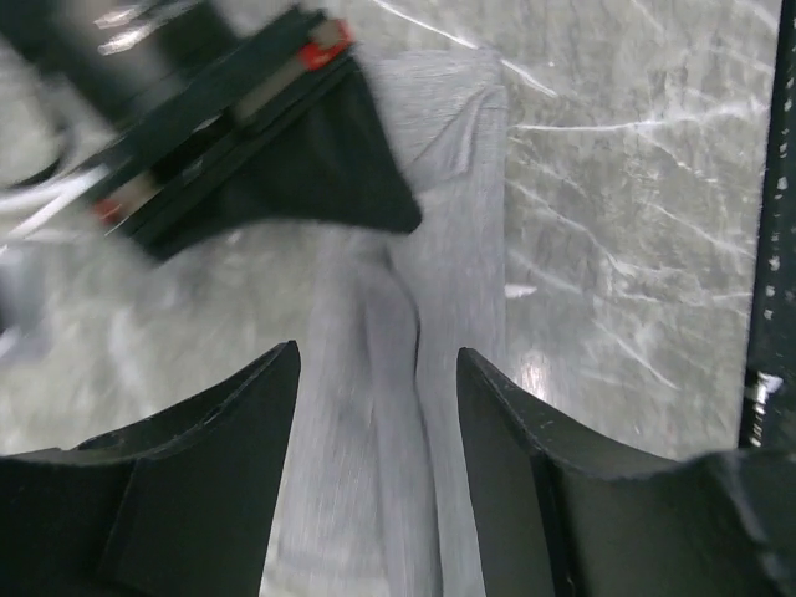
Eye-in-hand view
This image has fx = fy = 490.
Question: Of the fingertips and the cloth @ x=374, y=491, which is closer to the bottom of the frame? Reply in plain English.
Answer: The cloth @ x=374, y=491 is nearer the bottom of the frame than the fingertips.

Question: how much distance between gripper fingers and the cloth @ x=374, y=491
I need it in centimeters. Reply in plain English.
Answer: About 12 cm straight-line.

